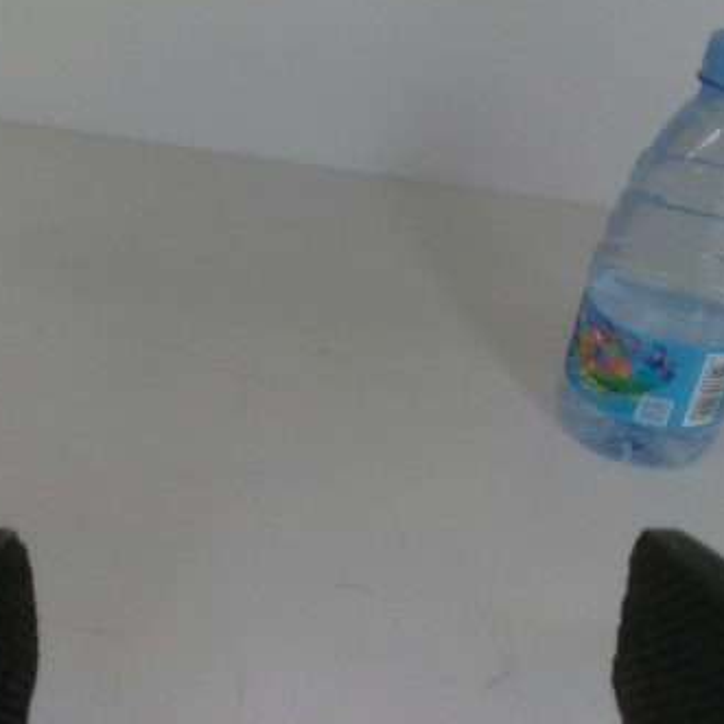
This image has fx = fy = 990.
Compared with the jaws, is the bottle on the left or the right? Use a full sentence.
Horizontally, the bottle is offset from the gripper to the right.
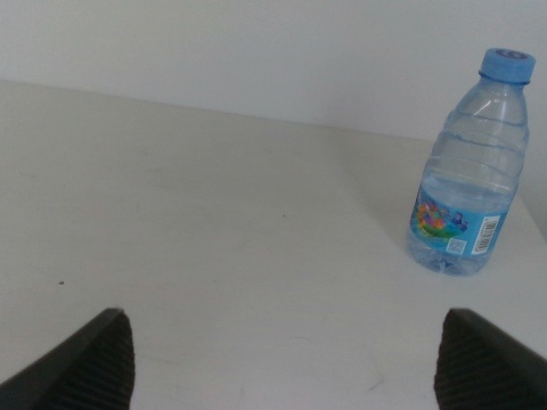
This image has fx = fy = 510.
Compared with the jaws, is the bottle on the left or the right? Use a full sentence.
Horizontally, the bottle is offset from the gripper to the right.
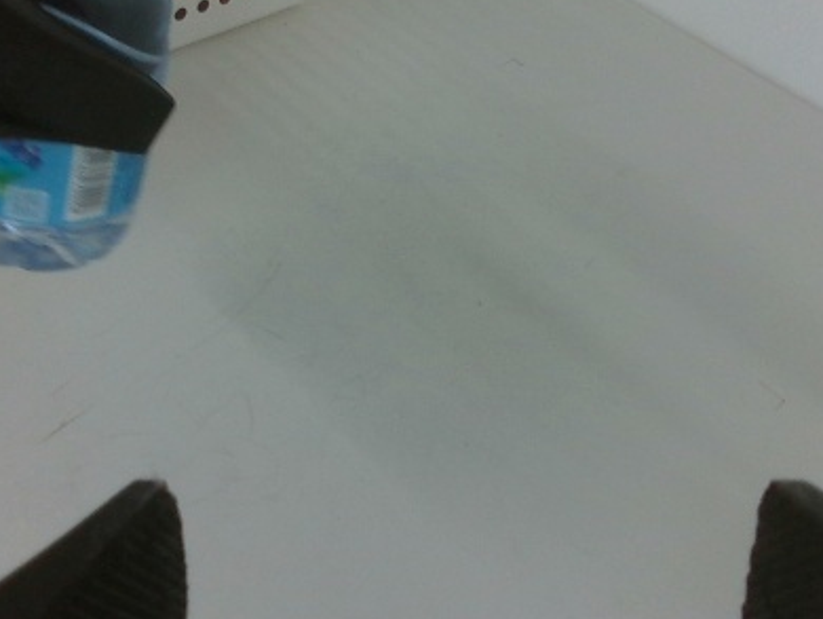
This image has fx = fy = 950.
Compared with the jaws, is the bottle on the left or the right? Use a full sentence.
Horizontally, the bottle is offset from the gripper to the left.
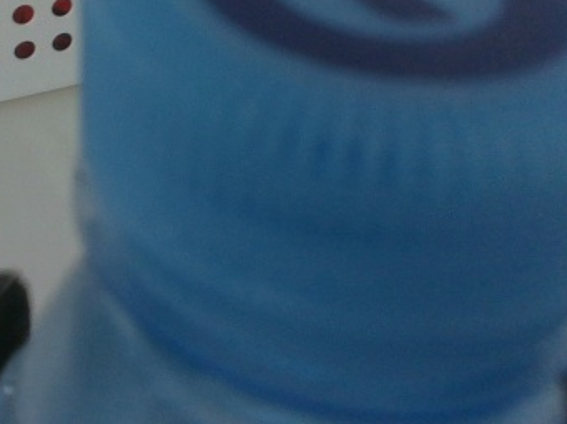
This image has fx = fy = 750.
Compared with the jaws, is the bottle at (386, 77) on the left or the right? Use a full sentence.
Horizontally, the bottle is offset from the gripper to the right.
